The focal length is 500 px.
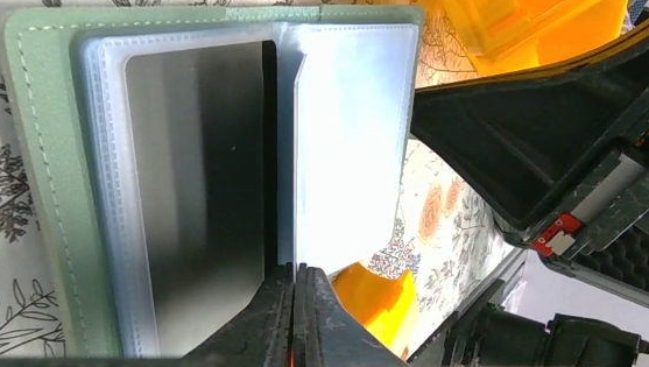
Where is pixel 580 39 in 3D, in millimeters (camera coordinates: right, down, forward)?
(163, -92, 331)

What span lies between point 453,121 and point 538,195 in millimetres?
47

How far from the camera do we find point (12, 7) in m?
0.09

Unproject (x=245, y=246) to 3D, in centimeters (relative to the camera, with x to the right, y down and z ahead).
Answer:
(-2.5, 1.9, 15.2)

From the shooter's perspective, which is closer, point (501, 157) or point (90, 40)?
point (90, 40)

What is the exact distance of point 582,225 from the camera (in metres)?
0.19

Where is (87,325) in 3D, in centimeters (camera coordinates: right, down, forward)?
(-5.4, 3.2, 10.9)

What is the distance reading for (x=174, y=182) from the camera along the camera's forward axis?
0.12m

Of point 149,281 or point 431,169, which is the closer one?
point 149,281

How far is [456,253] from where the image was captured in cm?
41.0

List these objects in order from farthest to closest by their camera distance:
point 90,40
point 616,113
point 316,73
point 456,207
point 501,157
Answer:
point 456,207
point 501,157
point 616,113
point 316,73
point 90,40

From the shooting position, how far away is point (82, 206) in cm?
10.4

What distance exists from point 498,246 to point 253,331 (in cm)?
52.0

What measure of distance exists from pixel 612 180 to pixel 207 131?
0.477 feet

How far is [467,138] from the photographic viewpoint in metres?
0.22

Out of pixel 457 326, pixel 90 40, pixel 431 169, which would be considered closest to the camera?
pixel 90 40

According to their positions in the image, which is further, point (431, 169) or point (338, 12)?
point (431, 169)

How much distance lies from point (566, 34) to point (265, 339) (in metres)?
0.32

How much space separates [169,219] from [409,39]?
0.383ft

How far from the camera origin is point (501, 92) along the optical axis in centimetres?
20.8

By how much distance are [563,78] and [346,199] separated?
0.09 m

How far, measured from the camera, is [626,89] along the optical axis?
0.18 metres

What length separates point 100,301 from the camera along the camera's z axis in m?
0.11
